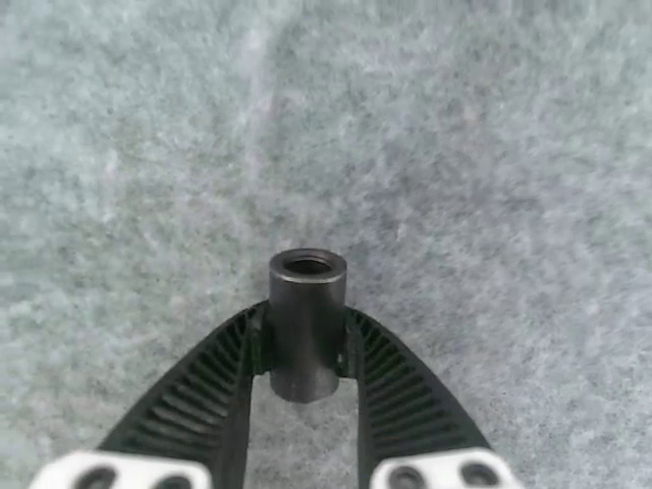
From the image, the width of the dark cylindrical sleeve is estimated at eighteen millimetres.
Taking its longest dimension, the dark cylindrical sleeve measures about forty millimetres.
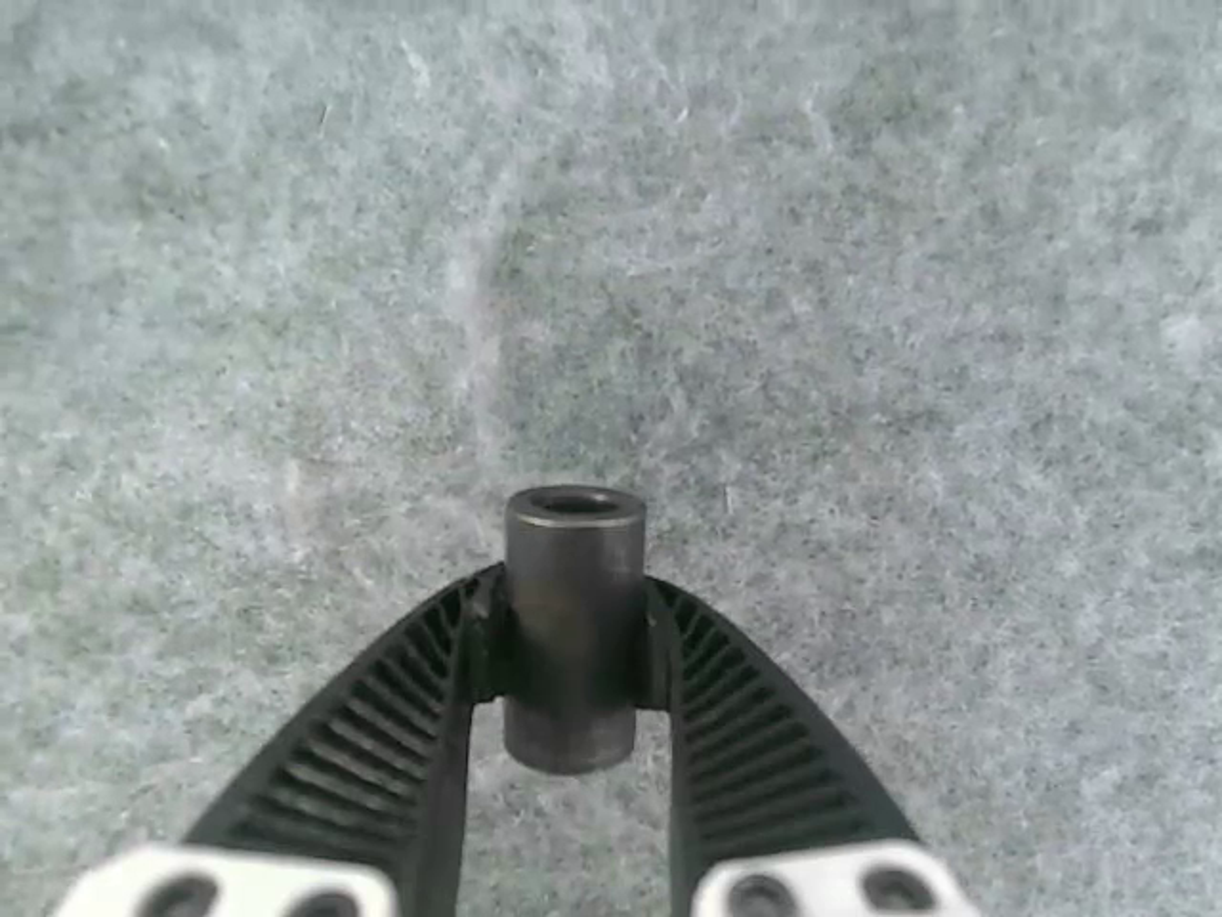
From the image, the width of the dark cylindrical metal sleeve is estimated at nineteen millimetres.
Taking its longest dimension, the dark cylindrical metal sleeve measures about forty-two millimetres.
